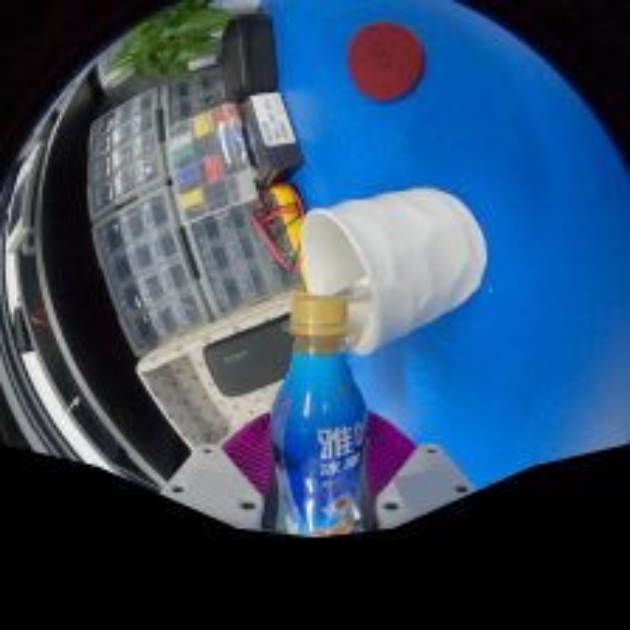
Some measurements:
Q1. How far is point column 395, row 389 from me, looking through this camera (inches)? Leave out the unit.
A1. 12.6

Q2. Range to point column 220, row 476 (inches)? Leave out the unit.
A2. 2.9

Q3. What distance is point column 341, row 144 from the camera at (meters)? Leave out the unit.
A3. 0.211

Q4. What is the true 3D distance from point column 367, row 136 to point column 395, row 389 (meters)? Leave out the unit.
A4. 0.309

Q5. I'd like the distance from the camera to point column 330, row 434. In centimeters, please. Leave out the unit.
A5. 9.8

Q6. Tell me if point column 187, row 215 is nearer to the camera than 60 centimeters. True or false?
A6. True

